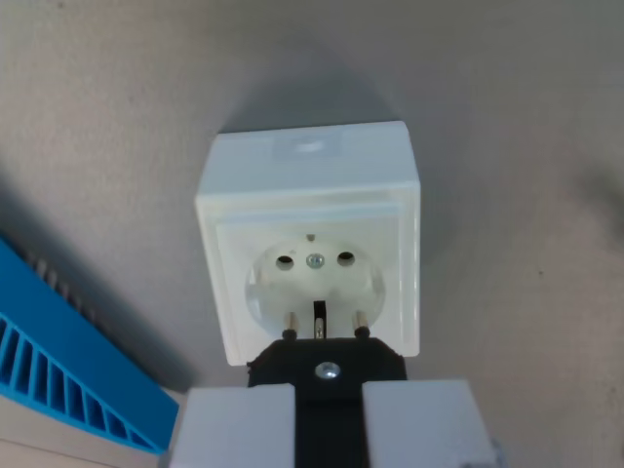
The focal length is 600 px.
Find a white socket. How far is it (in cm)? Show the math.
Position in the image: (308, 212)
Edge pixels: (206, 248), (418, 238)
Apparent size = √((418 - 206)² + (248 - 238)²) = 212 px
Real size ≈ 5.9 cm
Distance = focal length · real size / apparent size = 600 · 5.9 / 212 = 16.7 cm
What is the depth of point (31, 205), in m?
0.216
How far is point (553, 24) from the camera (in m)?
0.178
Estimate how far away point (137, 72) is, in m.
0.190
